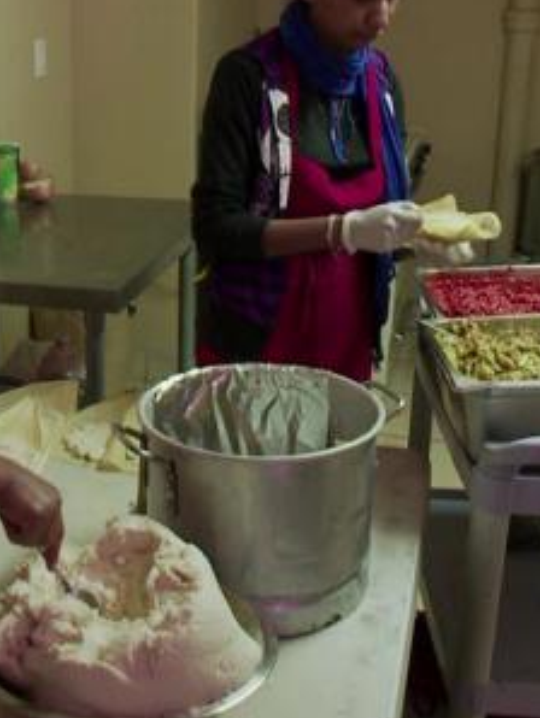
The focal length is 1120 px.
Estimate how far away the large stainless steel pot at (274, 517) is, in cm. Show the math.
Endpoints: (282, 365), (284, 639)
Actual span ≈ 26.4 cm
Apparent span = √((284 - 282)² + (639 - 365)²) = 274 px
Distance = focal length × actual span / apparent span = 1120 × 26.4 / 274 = 107.9 cm
